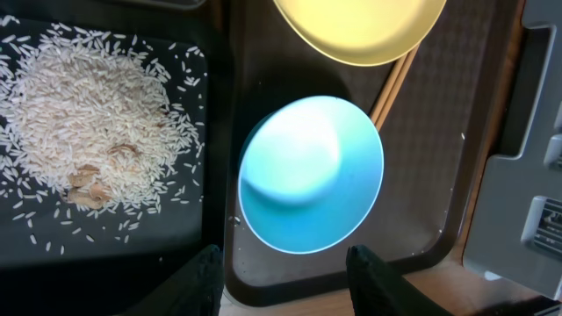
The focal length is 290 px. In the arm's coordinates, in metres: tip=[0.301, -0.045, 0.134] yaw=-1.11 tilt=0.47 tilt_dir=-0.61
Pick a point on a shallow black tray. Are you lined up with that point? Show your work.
Shallow black tray: pixel (92, 286)
Where the gripper would land: (209, 164)
Error right in the image ≈ -0.087 m
Error up in the image ≈ -0.080 m
Image right, in the arm's axes = (cos(yaw), sin(yaw)) = (cos(-1.11), sin(-1.11)) = (0.445, -0.896)
Image up, in the arm's axes = (-sin(yaw), cos(yaw)) = (0.896, 0.445)
Move = error right × image right + error up × image up = -0.087 × (0.445, -0.896) + (-0.080) × (0.896, 0.445) = (-0.110, 0.042) m
New position = tip + move = (0.301, -0.045) + (-0.110, 0.042) = (0.191, -0.003) m
Length of the move = √((-0.110)² + 0.042²) = 0.118 m
Lined up (within 0.02 m)? 0.118 ≥ 0.02, so no
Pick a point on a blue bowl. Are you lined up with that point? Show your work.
Blue bowl: pixel (313, 163)
Where the gripper would land: (209, 164)
Error right in the image ≈ 0.090 m
Error up in the image ≈ -0.008 m
Image right, in the arm's axes = (cos(yaw), sin(yaw)) = (cos(-1.11), sin(-1.11)) = (0.445, -0.896)
Image up, in the arm's axes = (-sin(yaw), cos(yaw)) = (0.896, 0.445)
Move = error right × image right + error up × image up = 0.090 × (0.445, -0.896) + (-0.008) × (0.896, 0.445) = (0.033, -0.084) m
New position = tip + move = (0.301, -0.045) + (0.033, -0.084) = (0.334, -0.129) m
Length of the move = √(0.033² + (-0.084)²) = 0.090 m
Lined up (within 0.02 m)? 0.090 ≥ 0.02, so no
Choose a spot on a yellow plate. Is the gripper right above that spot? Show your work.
Yellow plate: pixel (363, 32)
Where the gripper would land: (209, 164)
Error right in the image ≈ 0.136 m
Error up in the image ≈ 0.105 m
Image right, in the arm's axes = (cos(yaw), sin(yaw)) = (cos(-1.11), sin(-1.11)) = (0.445, -0.896)
Image up, in the arm's axes = (-sin(yaw), cos(yaw)) = (0.896, 0.445)
Move = error right × image right + error up × image up = 0.136 × (0.445, -0.896) + 0.105 × (0.896, 0.445) = (0.155, -0.075) m
New position = tip + move = (0.301, -0.045) + (0.155, -0.075) = (0.456, -0.120) m
Length of the move = √(0.155² + (-0.075)²) = 0.172 m
Lined up (within 0.02 m)? 0.172 ≥ 0.02, so no
